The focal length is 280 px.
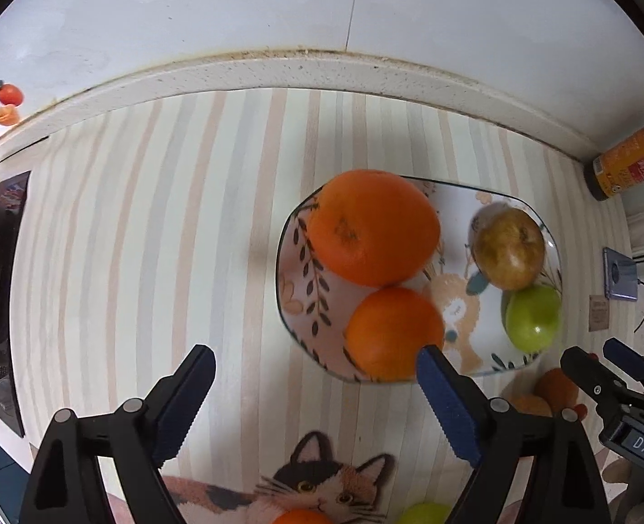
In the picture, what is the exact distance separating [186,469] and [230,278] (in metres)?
0.190

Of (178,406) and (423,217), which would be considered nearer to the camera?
(178,406)

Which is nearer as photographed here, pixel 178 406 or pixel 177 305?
pixel 178 406

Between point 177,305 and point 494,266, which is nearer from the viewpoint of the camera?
point 494,266

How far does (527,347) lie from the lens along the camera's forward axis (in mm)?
180

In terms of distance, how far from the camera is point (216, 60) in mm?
206

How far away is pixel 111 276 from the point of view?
20.9 cm

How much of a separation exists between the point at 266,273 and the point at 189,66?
22.5 cm

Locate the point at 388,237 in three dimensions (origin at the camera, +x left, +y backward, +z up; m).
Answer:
(-0.037, -0.149, 0.013)

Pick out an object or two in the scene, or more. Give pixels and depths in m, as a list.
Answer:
- red-brown apple (509, 249): 0.172 m
- patterned plate (298, 288): 0.200 m
- green apple (532, 317): 0.173 m

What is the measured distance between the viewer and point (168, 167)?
22.9 cm

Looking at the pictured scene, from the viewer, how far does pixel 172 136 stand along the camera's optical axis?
0.235m

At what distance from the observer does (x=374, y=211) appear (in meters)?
0.148

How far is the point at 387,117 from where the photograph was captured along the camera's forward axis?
25.1 centimetres

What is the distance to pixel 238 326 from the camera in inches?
8.31

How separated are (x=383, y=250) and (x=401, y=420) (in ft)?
0.514

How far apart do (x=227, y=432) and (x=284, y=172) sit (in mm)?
232

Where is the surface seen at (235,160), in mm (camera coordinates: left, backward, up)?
(78, -234, 93)
